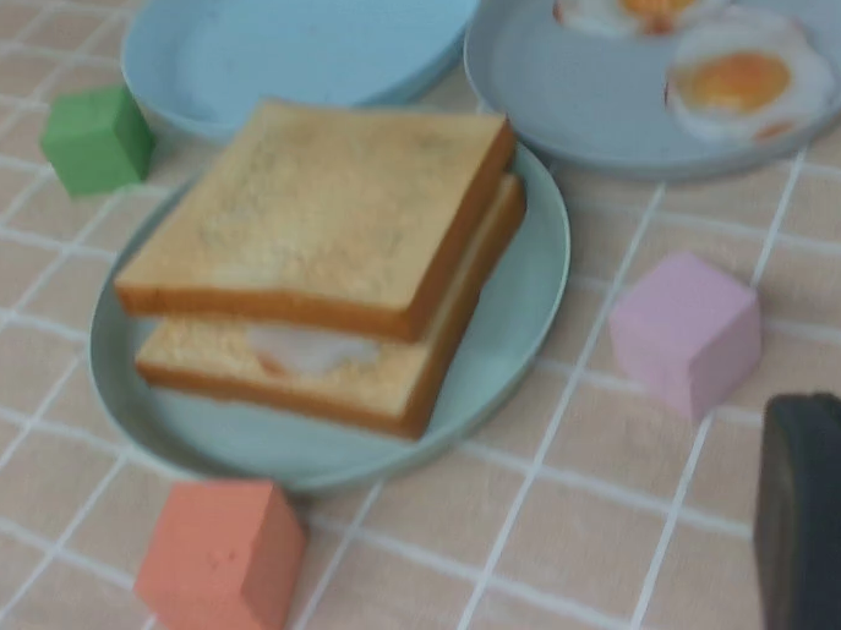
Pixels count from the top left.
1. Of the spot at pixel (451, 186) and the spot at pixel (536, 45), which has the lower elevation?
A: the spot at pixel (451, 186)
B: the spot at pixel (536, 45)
B
